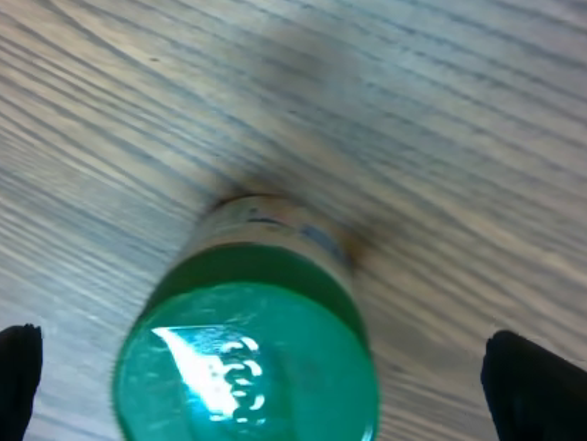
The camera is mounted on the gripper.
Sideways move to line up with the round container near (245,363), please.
Left: 0.004 m
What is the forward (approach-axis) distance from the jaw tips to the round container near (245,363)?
0.007 m
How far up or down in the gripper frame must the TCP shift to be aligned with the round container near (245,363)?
Down: 0.010 m
